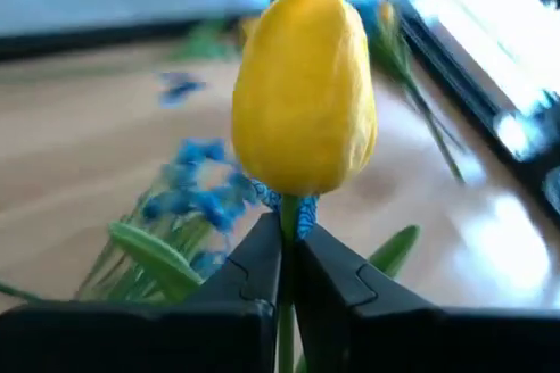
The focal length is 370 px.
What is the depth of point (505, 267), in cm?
45.3
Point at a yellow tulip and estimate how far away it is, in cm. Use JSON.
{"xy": [305, 82], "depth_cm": 8.0}
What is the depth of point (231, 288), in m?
0.065
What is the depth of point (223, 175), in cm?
37.1
